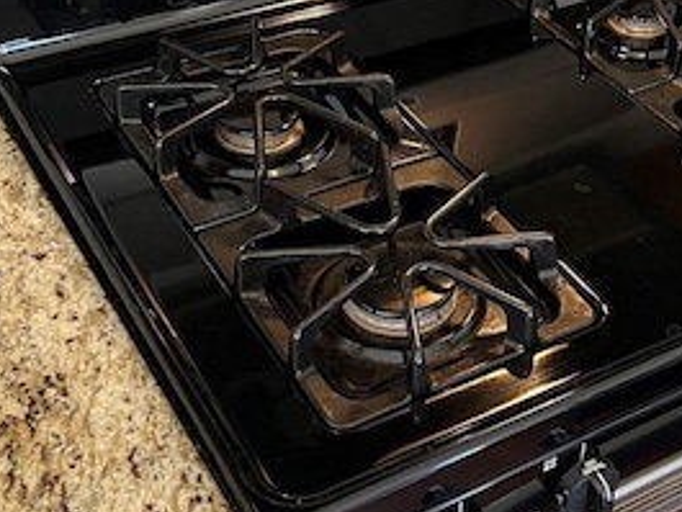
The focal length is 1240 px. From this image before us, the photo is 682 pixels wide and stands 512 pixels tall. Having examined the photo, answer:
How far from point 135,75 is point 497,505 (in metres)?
0.47

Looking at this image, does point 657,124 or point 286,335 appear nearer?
point 286,335

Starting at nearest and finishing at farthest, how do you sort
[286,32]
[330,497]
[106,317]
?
[330,497] → [106,317] → [286,32]

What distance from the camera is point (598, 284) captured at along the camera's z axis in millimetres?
812

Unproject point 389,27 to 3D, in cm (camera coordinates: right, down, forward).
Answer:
(4, -20, 110)

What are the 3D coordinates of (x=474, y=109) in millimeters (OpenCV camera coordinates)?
(108, -119, 995)

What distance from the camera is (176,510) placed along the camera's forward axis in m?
0.71

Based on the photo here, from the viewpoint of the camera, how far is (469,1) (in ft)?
3.73

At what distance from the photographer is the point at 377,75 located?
98 centimetres

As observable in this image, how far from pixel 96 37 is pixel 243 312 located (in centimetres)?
37

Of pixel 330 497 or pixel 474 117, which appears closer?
pixel 330 497

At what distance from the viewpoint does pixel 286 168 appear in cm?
92

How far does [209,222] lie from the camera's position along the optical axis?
0.87 meters

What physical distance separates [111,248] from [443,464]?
0.29m

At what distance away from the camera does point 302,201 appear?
2.75 feet

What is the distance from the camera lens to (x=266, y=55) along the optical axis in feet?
3.35

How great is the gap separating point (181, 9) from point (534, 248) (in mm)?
435

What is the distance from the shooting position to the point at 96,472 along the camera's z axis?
2.41 ft

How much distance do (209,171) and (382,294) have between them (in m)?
0.20

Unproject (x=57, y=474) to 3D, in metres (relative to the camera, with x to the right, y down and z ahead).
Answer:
(-0.16, 0.12, 0.73)

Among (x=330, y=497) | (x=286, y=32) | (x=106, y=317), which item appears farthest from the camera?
(x=286, y=32)

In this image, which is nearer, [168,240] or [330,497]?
[330,497]

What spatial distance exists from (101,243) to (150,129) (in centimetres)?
13
